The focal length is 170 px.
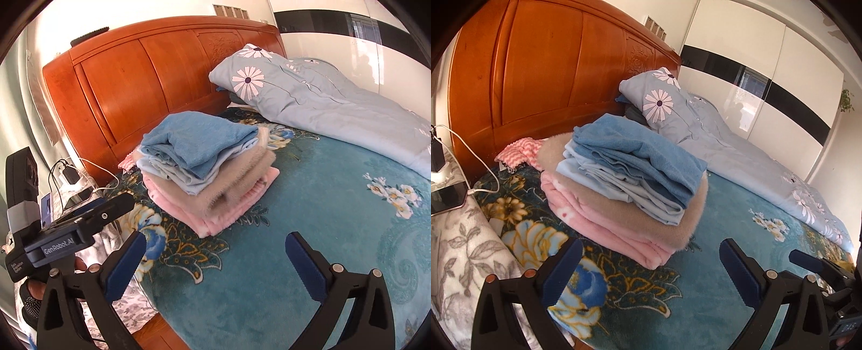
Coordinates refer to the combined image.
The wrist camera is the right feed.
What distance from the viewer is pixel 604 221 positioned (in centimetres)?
26.5

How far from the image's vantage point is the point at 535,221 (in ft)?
0.870

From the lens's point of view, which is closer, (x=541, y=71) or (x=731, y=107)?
(x=541, y=71)

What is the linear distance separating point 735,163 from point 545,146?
73.7 centimetres

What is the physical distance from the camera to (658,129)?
2.231 feet

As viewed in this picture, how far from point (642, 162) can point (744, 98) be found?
1.909 meters

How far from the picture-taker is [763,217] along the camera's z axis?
51.8 cm

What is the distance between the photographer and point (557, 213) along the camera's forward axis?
0.285m

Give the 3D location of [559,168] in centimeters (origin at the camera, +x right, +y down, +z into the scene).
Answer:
(-14.4, -3.3, 24.2)

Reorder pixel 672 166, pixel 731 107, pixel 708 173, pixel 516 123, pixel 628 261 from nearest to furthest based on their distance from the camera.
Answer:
pixel 672 166
pixel 628 261
pixel 516 123
pixel 708 173
pixel 731 107

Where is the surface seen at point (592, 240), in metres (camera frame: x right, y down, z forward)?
(-0.103, 0.096, 0.286)

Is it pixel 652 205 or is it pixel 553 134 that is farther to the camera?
pixel 553 134

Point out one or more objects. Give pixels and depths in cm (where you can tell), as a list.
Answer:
- white cable (466, 145)
- wooden headboard (539, 81): 33.1 cm
- wardrobe (767, 81): 119.8 cm
- bed (705, 274): 28.8 cm

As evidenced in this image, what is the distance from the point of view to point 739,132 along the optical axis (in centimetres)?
165.2

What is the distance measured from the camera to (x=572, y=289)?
20.1 cm

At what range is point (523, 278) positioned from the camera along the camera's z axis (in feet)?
0.177

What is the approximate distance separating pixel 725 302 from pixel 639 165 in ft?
0.973

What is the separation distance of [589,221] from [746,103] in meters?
1.981
